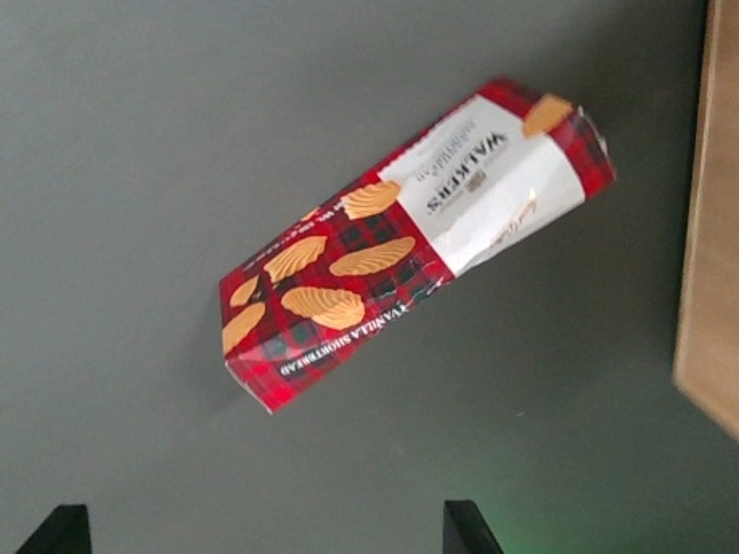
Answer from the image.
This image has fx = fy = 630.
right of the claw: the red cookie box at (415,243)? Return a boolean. true
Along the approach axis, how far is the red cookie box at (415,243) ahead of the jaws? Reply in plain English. The forward distance from the fingertips along the gripper's pointing direction to the red cookie box at (415,243) is 160 millimetres.
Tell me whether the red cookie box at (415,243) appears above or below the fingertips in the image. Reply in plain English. The red cookie box at (415,243) appears above the fingertips in the image.
